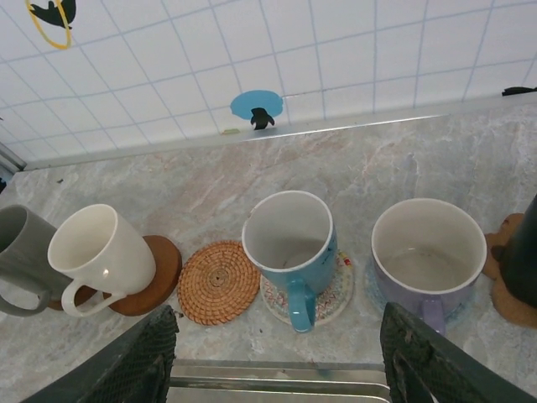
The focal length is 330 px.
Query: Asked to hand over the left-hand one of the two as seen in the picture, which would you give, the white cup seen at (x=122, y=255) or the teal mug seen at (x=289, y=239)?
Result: the white cup
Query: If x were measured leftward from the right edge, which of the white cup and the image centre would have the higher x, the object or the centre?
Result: the object
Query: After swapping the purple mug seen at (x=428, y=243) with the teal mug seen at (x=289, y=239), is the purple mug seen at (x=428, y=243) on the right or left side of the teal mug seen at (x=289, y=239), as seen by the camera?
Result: left
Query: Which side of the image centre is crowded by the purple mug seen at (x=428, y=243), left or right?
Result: right
